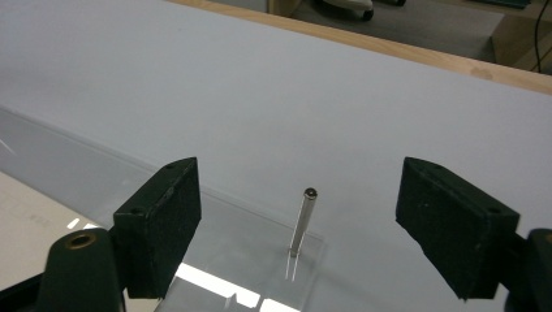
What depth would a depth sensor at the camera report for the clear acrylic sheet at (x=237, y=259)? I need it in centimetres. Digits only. 16.9
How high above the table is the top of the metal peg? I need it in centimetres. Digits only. 5.7
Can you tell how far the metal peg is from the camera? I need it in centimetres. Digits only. 13.4
